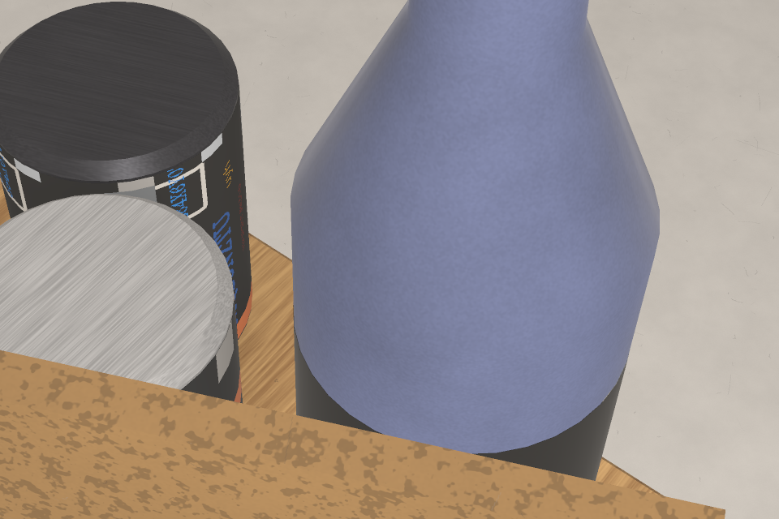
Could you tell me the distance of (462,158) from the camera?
0.881 ft

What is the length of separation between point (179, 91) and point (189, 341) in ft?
0.294

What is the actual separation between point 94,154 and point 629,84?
111.2 centimetres

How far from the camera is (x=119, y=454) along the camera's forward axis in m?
0.240

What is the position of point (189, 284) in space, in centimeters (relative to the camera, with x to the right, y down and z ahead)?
(-5.2, 0.6, 39.1)

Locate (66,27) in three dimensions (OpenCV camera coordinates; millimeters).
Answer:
(-96, -69, 451)

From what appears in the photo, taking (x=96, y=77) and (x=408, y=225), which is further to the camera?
(x=96, y=77)

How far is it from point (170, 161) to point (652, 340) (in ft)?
2.981

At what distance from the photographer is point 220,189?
0.447 m

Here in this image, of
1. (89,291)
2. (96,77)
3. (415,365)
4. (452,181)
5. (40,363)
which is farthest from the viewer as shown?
(96,77)

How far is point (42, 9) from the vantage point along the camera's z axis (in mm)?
1517

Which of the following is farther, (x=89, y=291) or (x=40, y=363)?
(x=89, y=291)

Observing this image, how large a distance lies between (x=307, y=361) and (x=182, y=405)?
9.1 cm

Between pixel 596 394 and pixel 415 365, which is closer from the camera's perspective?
pixel 415 365

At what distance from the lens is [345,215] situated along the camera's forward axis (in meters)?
0.287

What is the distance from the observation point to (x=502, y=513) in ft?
0.742

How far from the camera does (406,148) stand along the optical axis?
0.273 meters

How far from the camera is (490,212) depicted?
0.273m

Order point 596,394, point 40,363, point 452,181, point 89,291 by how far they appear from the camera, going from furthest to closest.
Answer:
point 89,291 → point 596,394 → point 452,181 → point 40,363

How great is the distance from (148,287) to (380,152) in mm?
131

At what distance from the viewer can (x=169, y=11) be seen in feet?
1.497

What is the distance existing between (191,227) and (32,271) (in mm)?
43

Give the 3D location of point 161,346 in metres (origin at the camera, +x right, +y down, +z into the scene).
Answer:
(-0.057, 0.022, 0.378)
